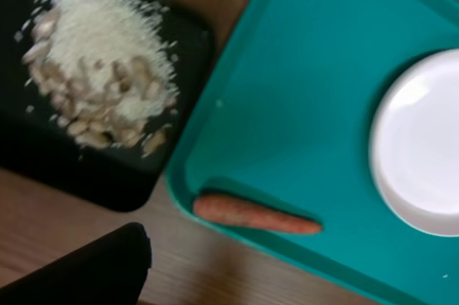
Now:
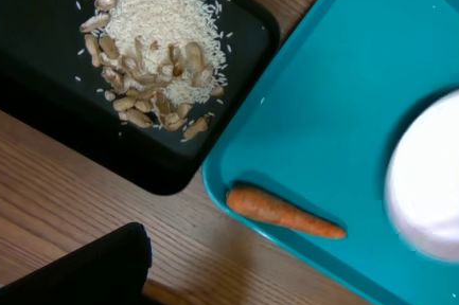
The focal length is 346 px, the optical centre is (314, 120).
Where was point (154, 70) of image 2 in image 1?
[101, 89]
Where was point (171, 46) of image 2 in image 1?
[115, 62]
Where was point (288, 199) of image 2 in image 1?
[259, 200]
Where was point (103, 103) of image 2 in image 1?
[57, 130]
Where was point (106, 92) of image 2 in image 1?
[59, 118]
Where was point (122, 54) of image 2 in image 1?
[68, 78]
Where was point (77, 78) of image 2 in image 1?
[28, 110]
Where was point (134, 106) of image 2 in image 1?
[88, 128]
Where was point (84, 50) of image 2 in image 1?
[31, 80]
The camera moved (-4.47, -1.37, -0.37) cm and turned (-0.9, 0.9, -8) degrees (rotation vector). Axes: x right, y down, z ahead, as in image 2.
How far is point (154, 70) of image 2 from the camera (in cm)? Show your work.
Same point in image 1: (101, 89)
Lens distortion: small
Without the rotation = (101, 89) rotated by (0.9, -0.9, 8) degrees = (100, 53)
Parallax in x = 100 - 154 = -54 px
Pixels from centre = 100 - 314 = -214 px
Depth = (focal length · move right - pixels from centre · move ahead) / parallax = (346 · (-4.47) - (-214) · (-0.37)) / (-54) = (-1546.62 - 79.18) / (-54) = -1625.8 / (-54) = 30.1 cm
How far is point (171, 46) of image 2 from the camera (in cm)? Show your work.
Same point in image 1: (115, 62)
Lens distortion: small
Without the rotation = (115, 62) rotated by (0.9, -0.9, 8) degrees = (118, 28)
Parallax in x = 118 - 171 = -53 px
Pixels from centre = 118 - 314 = -196 px
Depth = (focal length · move right - pixels from centre · move ahead) / parallax = (346 · (-4.47) - (-196) · (-0.37)) / (-53) = (-1546.62 - 72.52) / (-53) = -1619.14 / (-53) = 30.5 cm
